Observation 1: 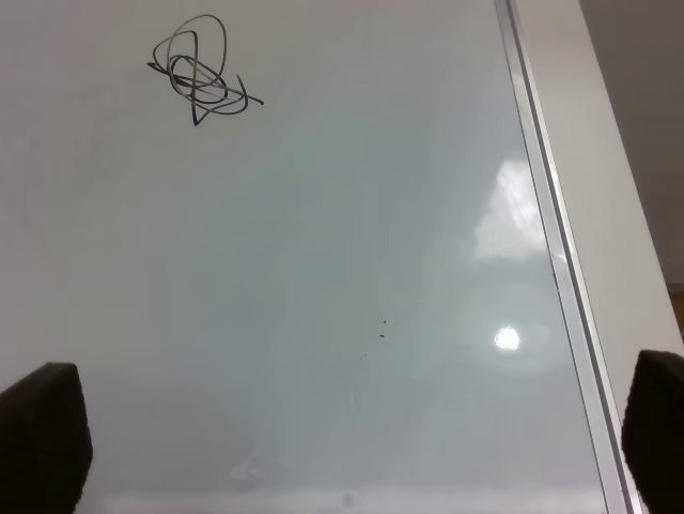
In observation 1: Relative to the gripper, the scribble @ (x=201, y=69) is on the left.
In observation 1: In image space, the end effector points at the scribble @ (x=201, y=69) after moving up.
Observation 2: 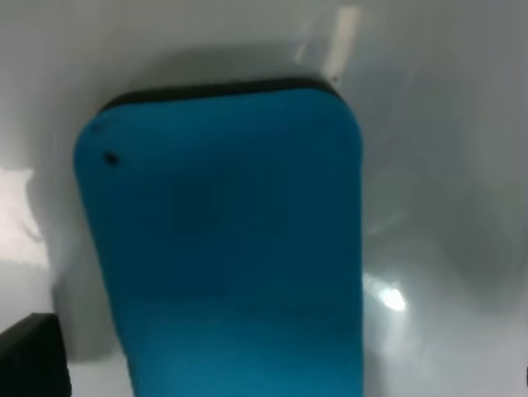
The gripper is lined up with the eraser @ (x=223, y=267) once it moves 17 mm left and 25 mm up.
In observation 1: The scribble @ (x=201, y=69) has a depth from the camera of 496 mm.
